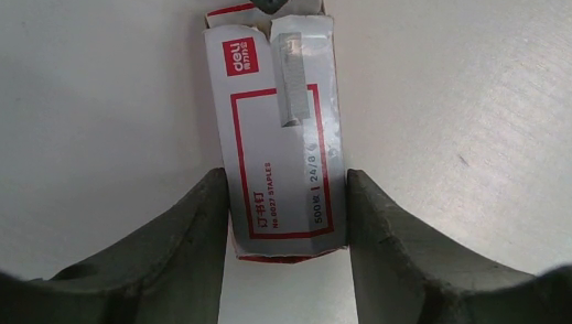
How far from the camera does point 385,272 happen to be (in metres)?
0.084

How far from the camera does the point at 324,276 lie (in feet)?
0.524

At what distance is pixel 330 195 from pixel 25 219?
9.9 cm

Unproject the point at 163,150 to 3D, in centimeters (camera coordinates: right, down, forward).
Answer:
(-3.9, -0.4, 15.3)

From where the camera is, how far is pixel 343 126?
152 mm

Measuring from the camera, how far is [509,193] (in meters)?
0.156

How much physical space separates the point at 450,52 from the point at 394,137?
1.28 inches

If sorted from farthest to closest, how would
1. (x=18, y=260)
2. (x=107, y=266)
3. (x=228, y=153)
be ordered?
1. (x=18, y=260)
2. (x=228, y=153)
3. (x=107, y=266)

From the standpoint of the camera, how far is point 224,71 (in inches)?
5.29

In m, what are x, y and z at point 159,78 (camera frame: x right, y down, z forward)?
(-0.040, -0.026, 0.150)

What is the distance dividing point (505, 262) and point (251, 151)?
9.4cm

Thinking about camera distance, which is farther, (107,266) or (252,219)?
(252,219)

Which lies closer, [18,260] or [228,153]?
[228,153]

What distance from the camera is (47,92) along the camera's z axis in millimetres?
150

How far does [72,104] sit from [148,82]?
0.025 metres

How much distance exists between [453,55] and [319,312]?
0.311ft

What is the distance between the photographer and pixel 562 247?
0.159m

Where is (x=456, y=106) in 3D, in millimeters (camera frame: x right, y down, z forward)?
(55, -18, 152)

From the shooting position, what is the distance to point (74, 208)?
156mm

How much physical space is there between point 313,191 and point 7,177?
100 mm

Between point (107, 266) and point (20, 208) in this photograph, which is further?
point (20, 208)

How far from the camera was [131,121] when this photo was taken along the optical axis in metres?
0.152

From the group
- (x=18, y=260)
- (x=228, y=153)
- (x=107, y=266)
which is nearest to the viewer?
(x=107, y=266)
